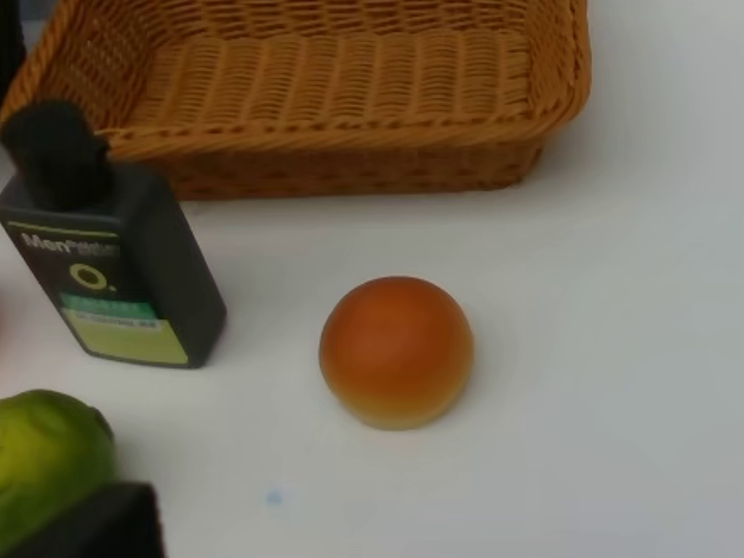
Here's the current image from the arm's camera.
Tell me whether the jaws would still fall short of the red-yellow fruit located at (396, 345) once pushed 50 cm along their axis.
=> no
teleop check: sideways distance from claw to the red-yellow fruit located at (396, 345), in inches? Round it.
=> About 2 in to the left, I think.
